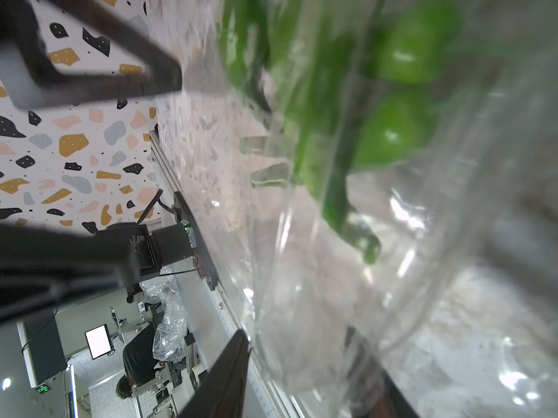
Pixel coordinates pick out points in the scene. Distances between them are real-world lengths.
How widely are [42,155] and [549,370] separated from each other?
760 millimetres

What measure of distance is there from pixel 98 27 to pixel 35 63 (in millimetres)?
36

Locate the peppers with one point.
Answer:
(329, 144)

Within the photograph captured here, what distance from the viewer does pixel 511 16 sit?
65mm

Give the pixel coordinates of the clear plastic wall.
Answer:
[329, 308]

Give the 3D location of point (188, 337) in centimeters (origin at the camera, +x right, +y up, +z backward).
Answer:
(-27.5, -36.9, -75.1)

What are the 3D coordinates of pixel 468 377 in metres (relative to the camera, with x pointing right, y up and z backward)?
(0.091, -0.075, -0.106)

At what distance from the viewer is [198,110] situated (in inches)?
12.03

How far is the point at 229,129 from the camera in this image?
0.796 feet

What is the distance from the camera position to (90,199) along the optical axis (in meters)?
0.630

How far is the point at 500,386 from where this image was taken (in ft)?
0.313

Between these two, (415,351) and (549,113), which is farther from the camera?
(415,351)

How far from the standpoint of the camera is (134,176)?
65.4 cm

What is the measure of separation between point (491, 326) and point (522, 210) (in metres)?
0.049

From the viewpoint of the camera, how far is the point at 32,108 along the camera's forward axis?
11.6cm

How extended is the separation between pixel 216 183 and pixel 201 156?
50mm

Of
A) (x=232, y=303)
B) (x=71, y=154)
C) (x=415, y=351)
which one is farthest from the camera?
(x=71, y=154)

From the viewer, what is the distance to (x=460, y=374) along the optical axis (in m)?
0.109

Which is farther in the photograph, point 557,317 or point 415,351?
point 415,351
